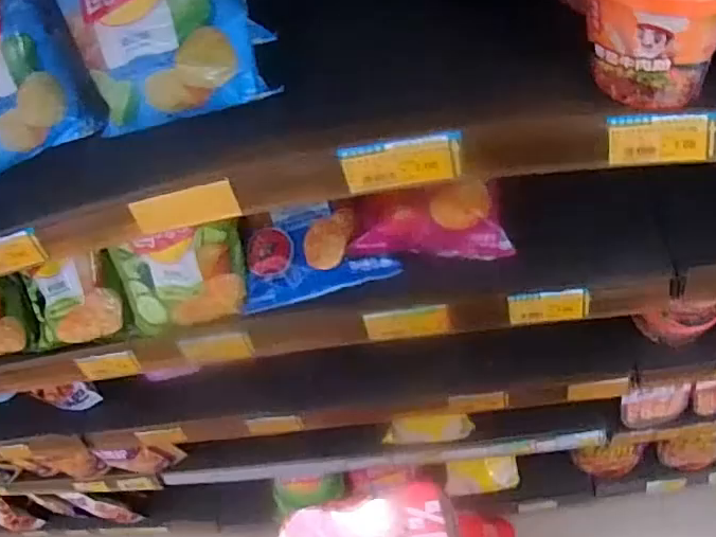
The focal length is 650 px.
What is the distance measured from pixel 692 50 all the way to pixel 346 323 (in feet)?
1.561

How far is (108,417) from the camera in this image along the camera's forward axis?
1.134m

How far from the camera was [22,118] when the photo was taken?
0.532 meters

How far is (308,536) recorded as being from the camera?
0.582 metres

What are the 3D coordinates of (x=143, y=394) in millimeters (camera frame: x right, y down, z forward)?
(-385, 213, 1100)

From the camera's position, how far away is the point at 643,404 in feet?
3.474

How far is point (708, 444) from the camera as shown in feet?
3.839

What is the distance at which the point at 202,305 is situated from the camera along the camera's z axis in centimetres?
68.0

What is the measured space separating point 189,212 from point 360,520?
1.056 feet

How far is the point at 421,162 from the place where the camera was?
1.574 feet

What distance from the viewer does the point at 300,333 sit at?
73.6 cm

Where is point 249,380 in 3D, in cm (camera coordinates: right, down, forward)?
(-19.6, 19.7, 114.5)

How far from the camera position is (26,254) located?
559 mm

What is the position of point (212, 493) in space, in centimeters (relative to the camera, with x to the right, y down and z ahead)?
(-34.2, 50.5, 140.5)
